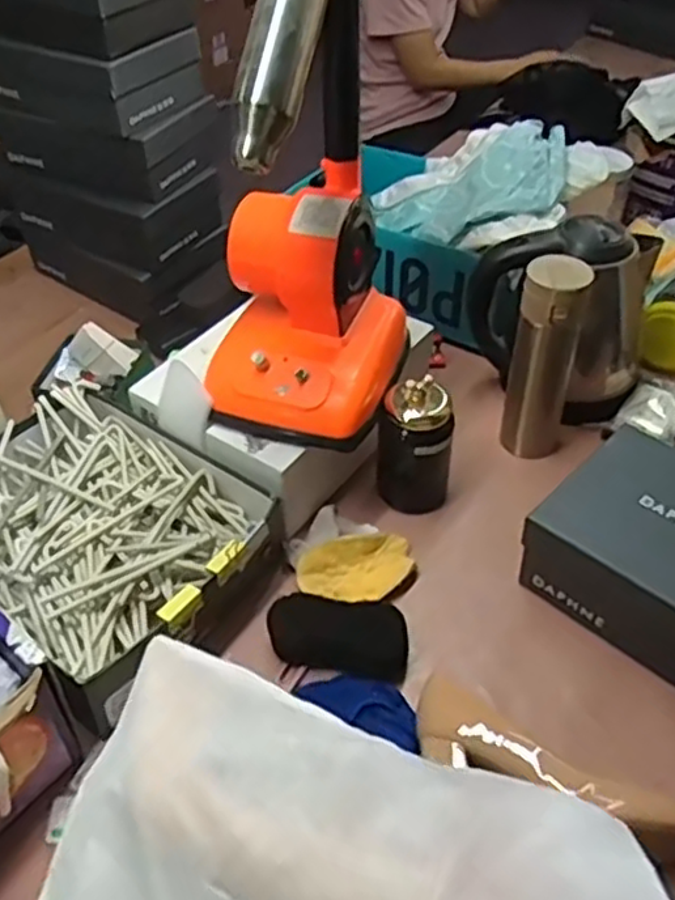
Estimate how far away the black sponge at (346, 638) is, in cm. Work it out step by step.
Endpoints: (266, 621), (408, 647)
True size ≈ 13.6 cm
Size in pixels = √((408 - 266)² + (647 - 621)²) = 144 px
Focal length ≈ 800 px
Distance from the camera = focal length · true size / size in pixels = 800 · 13.6 / 144 = 75.6 cm
